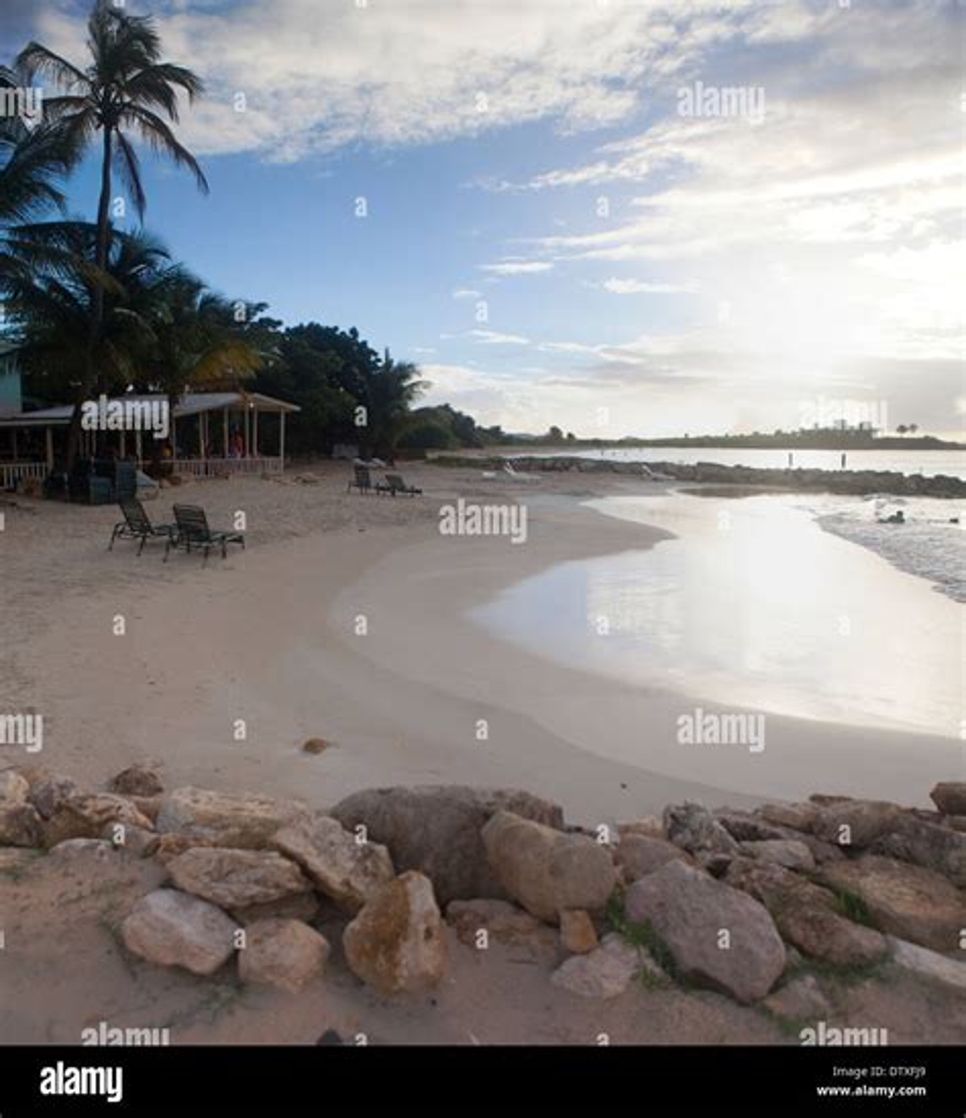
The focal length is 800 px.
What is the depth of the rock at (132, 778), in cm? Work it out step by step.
Edge pixels: (106, 783), (163, 783)
Physical size ≈ 36.6 cm
Size in pixels = 163 - 106 = 57 px
Distance = focal length × physical size / size in pixels = 800 × 36.6 / 57 = 513.7 cm
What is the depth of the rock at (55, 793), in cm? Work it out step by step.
Edge pixels: (38, 812), (73, 781)
Physical size ≈ 25.8 cm
Size in pixels = √((73 - 38)² + (812 - 781)²) = 47 px
Distance = focal length × physical size / size in pixels = 800 × 25.8 / 47 = 439.1 cm
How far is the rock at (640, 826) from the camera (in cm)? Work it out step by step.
Edge pixels: (617, 826), (663, 826)
Physical size ≈ 26.7 cm
Size in pixels = 663 - 617 = 46 px
Distance = focal length × physical size / size in pixels = 800 × 26.7 / 46 = 464.3 cm
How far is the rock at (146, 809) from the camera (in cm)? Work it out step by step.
Edge pixels: (130, 801), (162, 801)
Physical size ≈ 18.6 cm
Size in pixels = 162 - 130 = 32 px
Distance = focal length × physical size / size in pixels = 800 × 18.6 / 32 = 465.0 cm
